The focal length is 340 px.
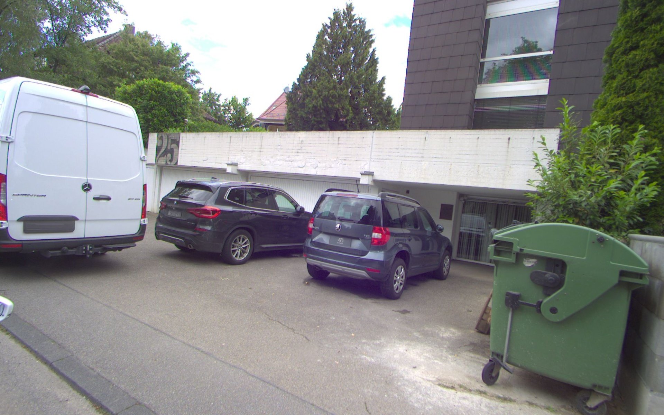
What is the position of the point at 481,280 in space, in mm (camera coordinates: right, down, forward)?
(3423, 1432, 7897)

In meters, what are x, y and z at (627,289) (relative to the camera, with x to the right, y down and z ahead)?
(2.15, 0.51, 2.49)

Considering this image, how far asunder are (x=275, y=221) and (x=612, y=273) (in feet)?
20.0

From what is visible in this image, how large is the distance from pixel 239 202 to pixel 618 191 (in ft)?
19.3

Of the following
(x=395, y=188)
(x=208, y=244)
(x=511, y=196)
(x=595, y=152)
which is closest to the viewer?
(x=595, y=152)

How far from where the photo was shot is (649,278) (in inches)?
94.7

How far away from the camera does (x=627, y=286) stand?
250cm

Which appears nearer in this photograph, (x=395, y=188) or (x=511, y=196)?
(x=511, y=196)

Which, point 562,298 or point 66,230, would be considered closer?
point 562,298

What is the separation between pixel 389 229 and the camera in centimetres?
535

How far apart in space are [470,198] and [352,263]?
7.02m

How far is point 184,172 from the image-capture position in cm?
1482

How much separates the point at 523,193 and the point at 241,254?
677 cm

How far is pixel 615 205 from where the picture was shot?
3.86 m

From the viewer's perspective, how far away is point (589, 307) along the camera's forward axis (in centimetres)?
254

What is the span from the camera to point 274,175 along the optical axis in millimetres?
12197

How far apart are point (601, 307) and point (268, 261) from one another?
6.20 m

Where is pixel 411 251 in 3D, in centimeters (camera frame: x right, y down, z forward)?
(135, 58, 590)

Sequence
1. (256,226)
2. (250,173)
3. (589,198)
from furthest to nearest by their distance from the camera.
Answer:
(250,173)
(256,226)
(589,198)

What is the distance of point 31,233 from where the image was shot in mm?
4478

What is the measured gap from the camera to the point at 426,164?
8.76 metres

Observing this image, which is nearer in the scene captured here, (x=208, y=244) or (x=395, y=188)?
(x=208, y=244)

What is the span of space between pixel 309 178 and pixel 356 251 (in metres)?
6.37
